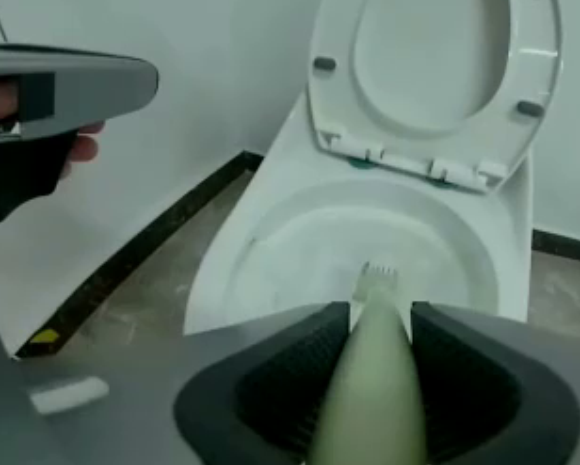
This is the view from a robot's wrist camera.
- Let me check the distance from the spot at (253, 128) to the bowl at (326, 238). Tell me briefly.
- The estimated distance from the bowl at (326, 238) to the spot at (253, 128) is 67.8cm.
- Let me check the distance from the spot at (386, 159) to the spot at (206, 121). Tell me briefly.
- The estimated distance from the spot at (206, 121) to the spot at (386, 159) is 68.1cm.
- Let me check the distance from the spot at (168, 44) to the spot at (153, 83). Tell me briefly.
- The estimated distance from the spot at (153, 83) to the spot at (168, 44) is 69.4cm.
- Let me check the distance from the spot at (360, 176) to the spot at (147, 202). Tell me briefly.
- The estimated distance from the spot at (147, 202) to the spot at (360, 176) is 64.2cm.
